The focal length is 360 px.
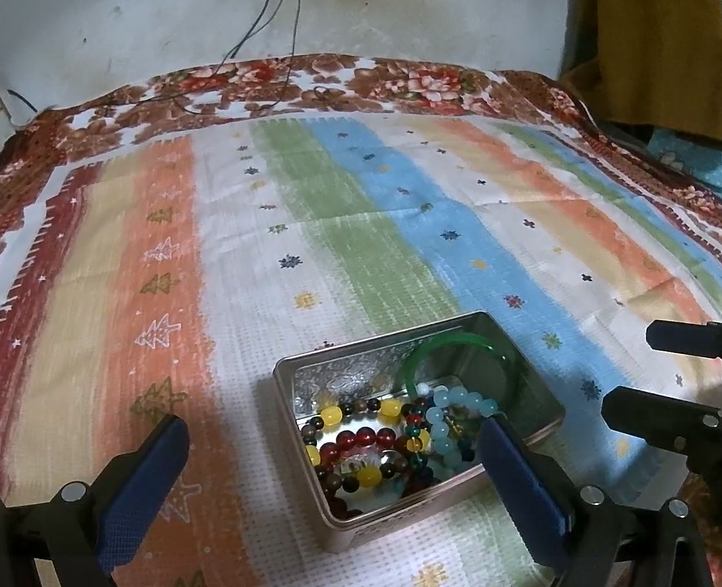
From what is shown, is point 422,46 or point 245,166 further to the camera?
point 422,46

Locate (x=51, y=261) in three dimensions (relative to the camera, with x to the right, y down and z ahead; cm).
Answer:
(-38.5, -4.9, 32.8)

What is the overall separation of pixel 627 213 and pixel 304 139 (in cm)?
66.9

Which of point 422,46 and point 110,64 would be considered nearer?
point 110,64

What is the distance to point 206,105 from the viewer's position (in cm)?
74.7

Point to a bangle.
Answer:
(450, 352)

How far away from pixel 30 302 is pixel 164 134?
0.494 metres

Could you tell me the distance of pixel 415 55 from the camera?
106.8 centimetres

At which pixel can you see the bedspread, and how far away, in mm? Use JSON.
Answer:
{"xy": [222, 307], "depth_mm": 299}

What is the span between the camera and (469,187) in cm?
52.8

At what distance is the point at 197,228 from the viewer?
0.386 m

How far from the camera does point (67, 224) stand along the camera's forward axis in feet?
1.277

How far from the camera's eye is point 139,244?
1.175ft

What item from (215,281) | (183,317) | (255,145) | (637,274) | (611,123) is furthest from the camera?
(611,123)

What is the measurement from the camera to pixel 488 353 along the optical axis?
22.7 cm

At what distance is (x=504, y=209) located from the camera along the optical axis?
490 millimetres

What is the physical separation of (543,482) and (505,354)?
151mm

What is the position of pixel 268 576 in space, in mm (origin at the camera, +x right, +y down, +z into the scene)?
(-48, 155, 148)

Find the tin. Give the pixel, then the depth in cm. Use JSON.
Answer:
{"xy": [417, 431], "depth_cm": 21.5}

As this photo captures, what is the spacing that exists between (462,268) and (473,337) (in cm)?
16.3
